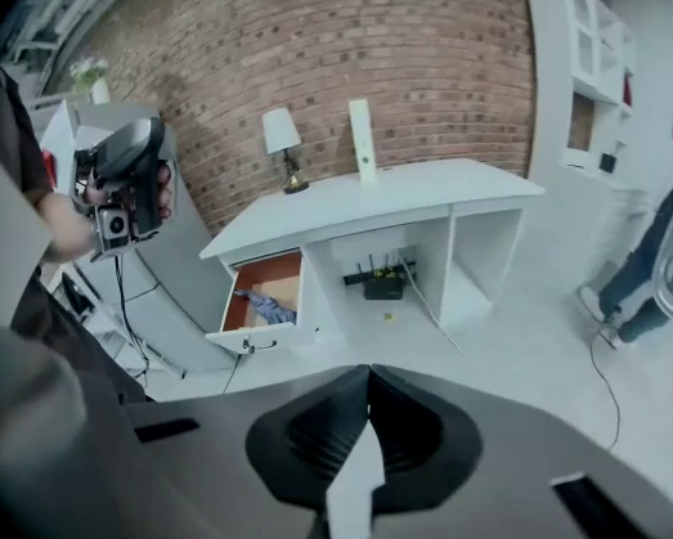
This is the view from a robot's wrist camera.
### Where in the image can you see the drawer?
(259, 284)

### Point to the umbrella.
I don't see the umbrella anywhere in the frame.

